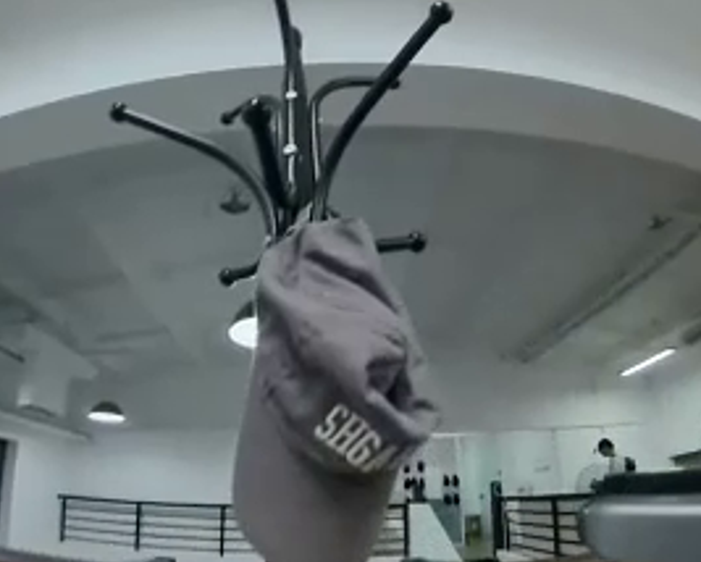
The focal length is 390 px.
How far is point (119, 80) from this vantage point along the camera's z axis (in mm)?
970

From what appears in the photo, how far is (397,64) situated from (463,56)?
885 mm

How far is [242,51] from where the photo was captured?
1033mm

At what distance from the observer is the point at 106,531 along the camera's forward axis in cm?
465.4

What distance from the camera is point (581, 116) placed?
46.79 inches

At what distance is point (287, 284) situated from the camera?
0.25 meters

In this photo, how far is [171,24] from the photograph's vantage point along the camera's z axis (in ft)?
3.66

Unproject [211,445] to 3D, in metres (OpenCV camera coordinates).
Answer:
(-2.160, 2.534, 5.543)

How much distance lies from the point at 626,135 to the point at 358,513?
1.52 m

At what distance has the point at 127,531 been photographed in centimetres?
471.1

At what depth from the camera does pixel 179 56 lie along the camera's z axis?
1020 millimetres

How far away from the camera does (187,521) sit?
4945 millimetres

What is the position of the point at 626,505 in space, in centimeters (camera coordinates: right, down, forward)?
(11.7, 8.4, 13.2)

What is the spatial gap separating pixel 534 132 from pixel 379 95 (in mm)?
1073

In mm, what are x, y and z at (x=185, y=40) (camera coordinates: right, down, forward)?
(-452, -730, 1063)
